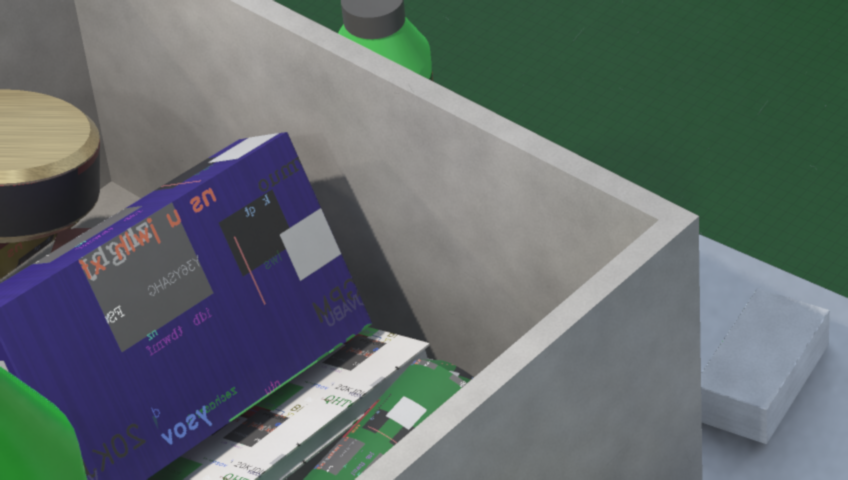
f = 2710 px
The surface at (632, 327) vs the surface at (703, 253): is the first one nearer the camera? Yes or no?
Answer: yes
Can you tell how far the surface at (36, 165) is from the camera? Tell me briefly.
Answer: Depth: 45 inches.
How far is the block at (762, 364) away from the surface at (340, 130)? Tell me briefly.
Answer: 9 inches
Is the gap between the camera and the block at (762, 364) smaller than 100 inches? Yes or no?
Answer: yes
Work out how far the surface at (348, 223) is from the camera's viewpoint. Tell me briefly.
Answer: Its depth is about 49 inches.
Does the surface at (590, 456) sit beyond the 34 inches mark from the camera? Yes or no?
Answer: yes
